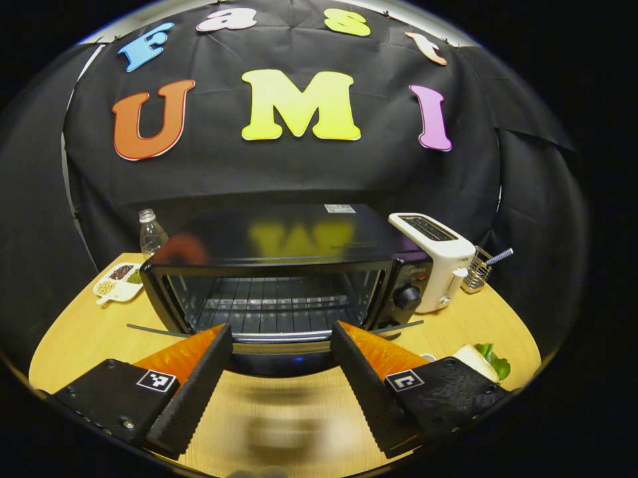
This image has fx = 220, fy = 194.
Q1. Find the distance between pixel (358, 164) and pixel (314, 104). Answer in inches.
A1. 9.3

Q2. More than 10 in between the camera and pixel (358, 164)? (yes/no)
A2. Yes.

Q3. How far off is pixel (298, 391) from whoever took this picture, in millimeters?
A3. 212

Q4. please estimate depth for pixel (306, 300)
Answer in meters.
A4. 0.332

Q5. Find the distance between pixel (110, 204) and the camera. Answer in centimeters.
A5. 41.3

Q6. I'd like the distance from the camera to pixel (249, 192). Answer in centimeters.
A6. 53.0

